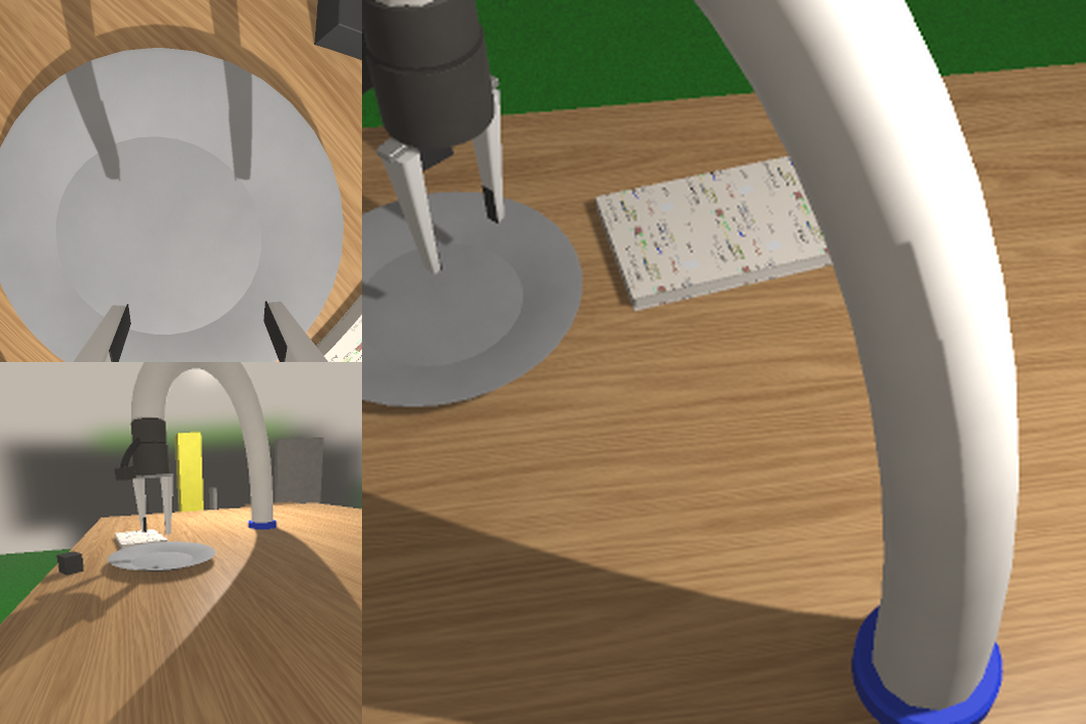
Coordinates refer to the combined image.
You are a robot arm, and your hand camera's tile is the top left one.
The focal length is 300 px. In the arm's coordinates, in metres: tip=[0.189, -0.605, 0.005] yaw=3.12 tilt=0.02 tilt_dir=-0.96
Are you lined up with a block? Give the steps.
Block: pixel (354, 26)
Spot straight below the gripper: (197, 268)
Gap right in the picture ≈ 0.085 m
Gap up in the picture ≈ 0.138 m
Picture right, in the arm's axes = (cos(yaw), sin(yaw)) = (cos(3.12), sin(3.12)) = (-1.000, 0.022)
Picture up, in the arm's axes = (-sin(yaw), cos(yaw)) = (-0.022, -1.000)
Move = gap right × picture right + gap up × picture up = 0.085 × (-1.000, 0.022) + 0.138 × (-0.022, -1.000) = (-0.088, -0.136) m
New position = tip + move = (0.189, -0.605) + (-0.088, -0.136) = (0.101, -0.741) m
Length of the move = √((-0.088)² + (-0.136)²) = 0.162 m
Lined up (within 0.02 m)? 0.162 ≥ 0.02, so no
